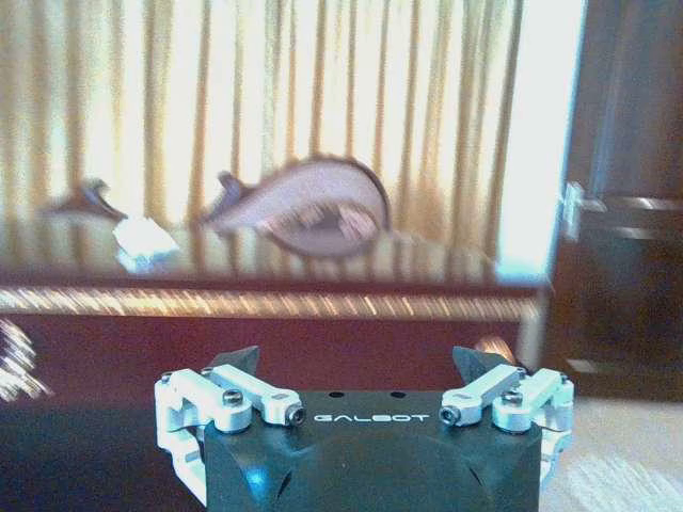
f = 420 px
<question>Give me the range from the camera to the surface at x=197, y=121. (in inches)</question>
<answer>94.5 inches.</answer>
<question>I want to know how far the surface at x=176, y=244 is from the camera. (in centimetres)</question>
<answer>50.9 centimetres.</answer>
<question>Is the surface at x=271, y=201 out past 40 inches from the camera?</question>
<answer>Yes.</answer>
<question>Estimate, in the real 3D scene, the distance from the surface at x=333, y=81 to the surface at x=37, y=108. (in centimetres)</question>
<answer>164.6 centimetres.</answer>
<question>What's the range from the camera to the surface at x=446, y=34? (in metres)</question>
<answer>2.593 metres.</answer>
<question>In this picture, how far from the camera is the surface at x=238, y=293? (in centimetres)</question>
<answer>42.8 centimetres.</answer>
